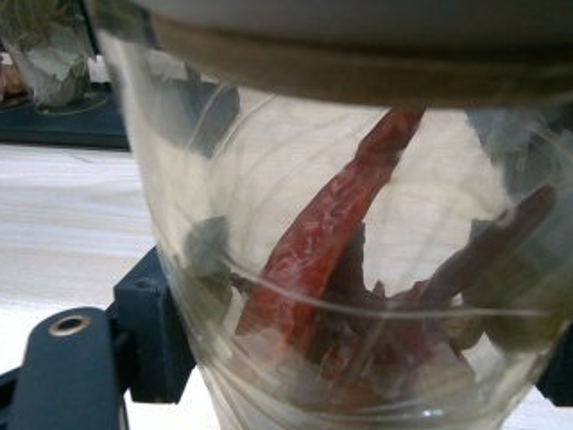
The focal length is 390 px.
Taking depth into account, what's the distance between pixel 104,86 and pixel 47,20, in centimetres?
~7.6 centimetres.

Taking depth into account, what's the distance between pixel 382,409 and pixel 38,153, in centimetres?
~37.0 centimetres.

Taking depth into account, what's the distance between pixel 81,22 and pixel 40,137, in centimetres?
~10.5 centimetres.

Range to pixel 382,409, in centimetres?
~6.5 centimetres.

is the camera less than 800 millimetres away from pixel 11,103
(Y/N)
Y.

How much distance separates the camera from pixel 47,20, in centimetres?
~33.0 centimetres.

